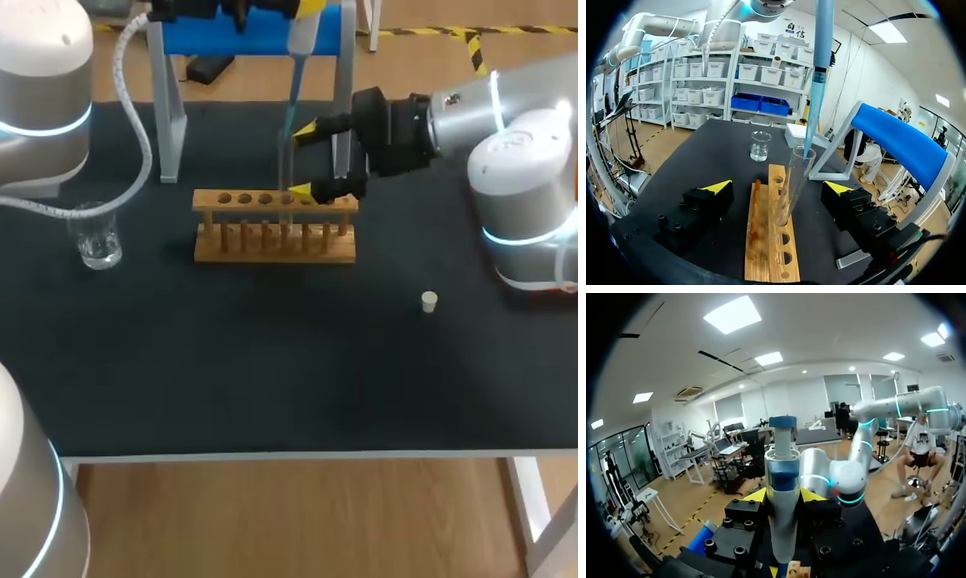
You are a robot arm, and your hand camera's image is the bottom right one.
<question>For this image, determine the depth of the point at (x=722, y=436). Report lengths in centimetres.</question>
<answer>It's 293.7 cm away.</answer>
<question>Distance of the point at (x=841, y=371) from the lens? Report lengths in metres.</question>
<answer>I'd say 3.937 m.</answer>
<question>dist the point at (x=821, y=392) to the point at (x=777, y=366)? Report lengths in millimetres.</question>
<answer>Just about 2302 mm.</answer>
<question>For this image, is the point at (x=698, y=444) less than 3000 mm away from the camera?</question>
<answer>no</answer>
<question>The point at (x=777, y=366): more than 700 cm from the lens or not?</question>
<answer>no</answer>
